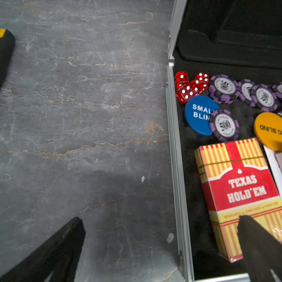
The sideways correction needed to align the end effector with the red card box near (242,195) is 75 mm right.
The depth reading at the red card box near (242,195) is 143 mm.
